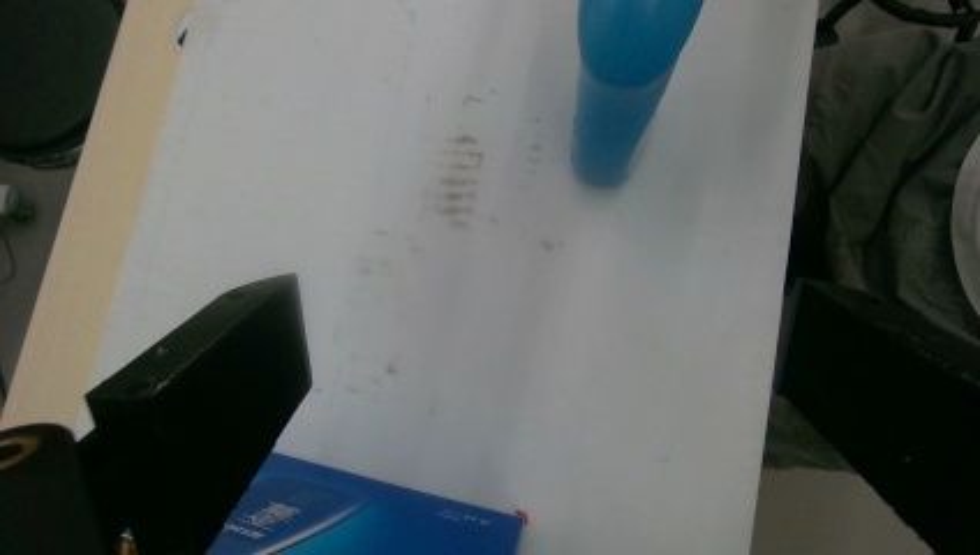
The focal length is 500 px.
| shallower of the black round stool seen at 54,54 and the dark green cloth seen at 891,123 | the dark green cloth |
